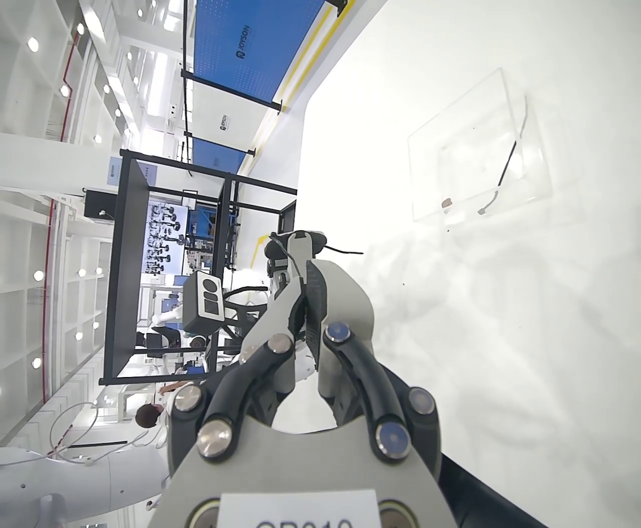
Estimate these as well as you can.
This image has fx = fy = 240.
Input: does the spot at (557,154) exceed 0.4 metres in distance from the camera
(a) No (b) Yes
Output: (a) No
Input: How far is the spot at (91,198) from where the picture was taken?
(a) 1.9 metres (b) 2.9 metres
Output: (a) 1.9 metres
Input: Range to the spot at (279,160)?
(a) 1.3 metres (b) 2.8 metres
Output: (b) 2.8 metres
Input: distance from camera to the spot at (401,139)?
(a) 0.5 metres (b) 0.2 metres (c) 0.7 metres (d) 0.3 metres
Output: (d) 0.3 metres
Input: Camera distance of the spot at (335,18)?
(a) 1.1 metres (b) 1.8 metres
Output: (b) 1.8 metres
